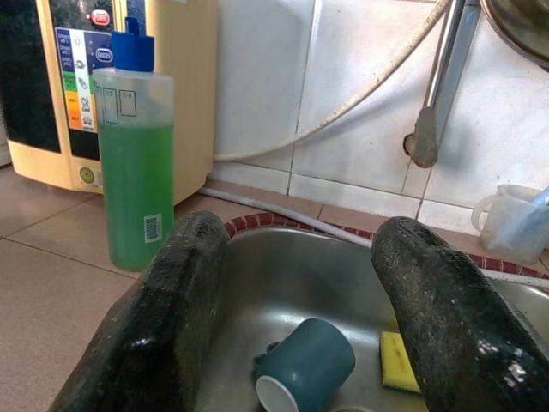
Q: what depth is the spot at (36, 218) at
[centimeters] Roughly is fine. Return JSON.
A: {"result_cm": 38}
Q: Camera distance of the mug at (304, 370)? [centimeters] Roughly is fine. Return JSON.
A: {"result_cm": 35}
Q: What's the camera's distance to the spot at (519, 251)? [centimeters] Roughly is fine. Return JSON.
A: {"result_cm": 41}
